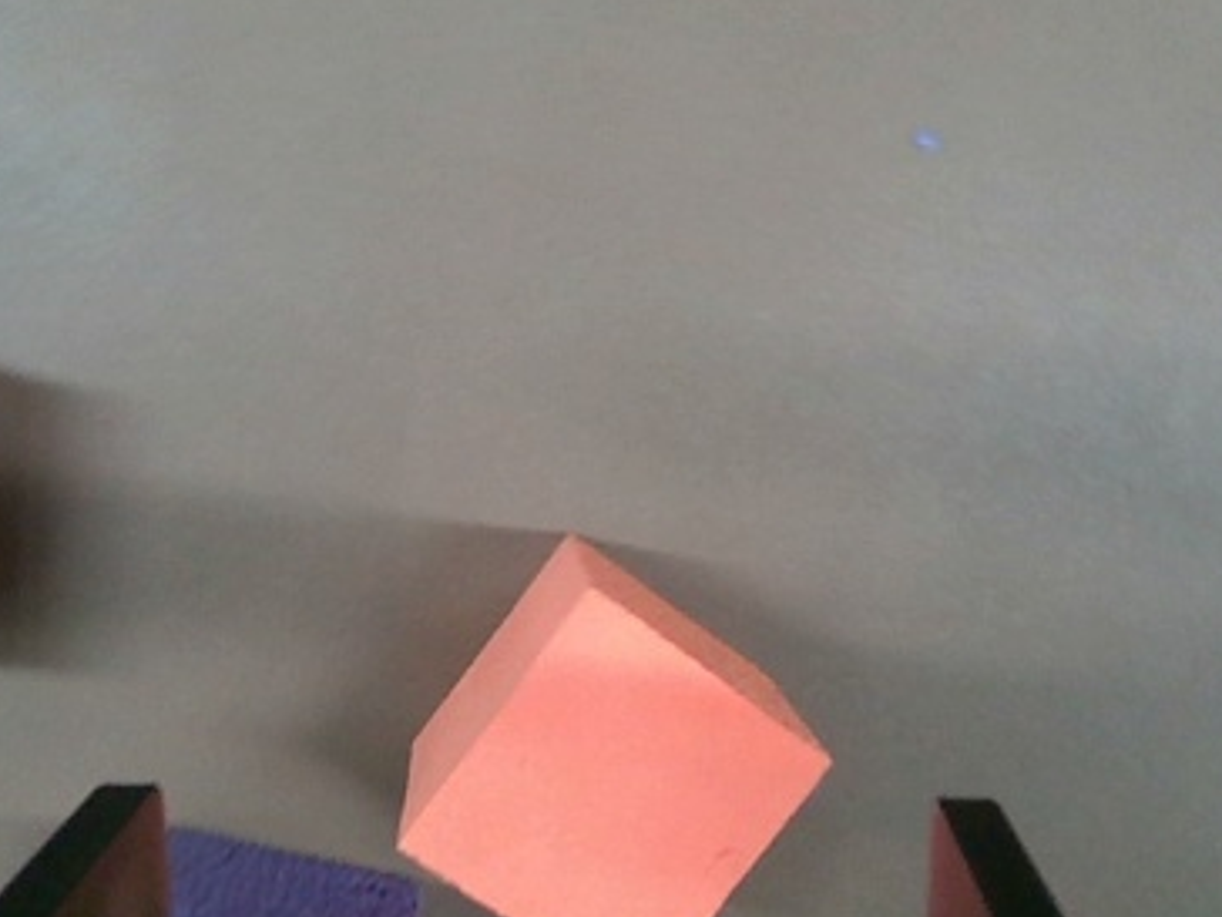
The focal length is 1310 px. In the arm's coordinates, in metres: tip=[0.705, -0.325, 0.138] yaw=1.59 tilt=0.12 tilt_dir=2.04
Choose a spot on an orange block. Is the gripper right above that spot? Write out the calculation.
Orange block: pixel (609, 764)
Where the gripper would land: (531, 688)
Offset right in the picture ≈ 0.015 m
Offset up in the picture ≈ -0.015 m
Picture right, in the arm's axes = (cos(yaw), sin(yaw)) = (cos(1.59), sin(1.59)) = (-0.019, 1.000)
Picture up, in the arm's axes = (-sin(yaw), cos(yaw)) = (-1.000, -0.019)
Move = offset right * picture right + offset up * picture up = 0.015 * (-0.019, 1.000) + (-0.015) * (-1.000, -0.019) = (0.015, 0.015) m
Goal = tip + move = (0.705, -0.325) + (0.015, 0.015) = (0.720, -0.310) m
Length of the move = sqrt(0.015^2 + 0.015^2) = 0.021 m
Lined up (within 0.02 m)? 0.021 >= 0.02, so no
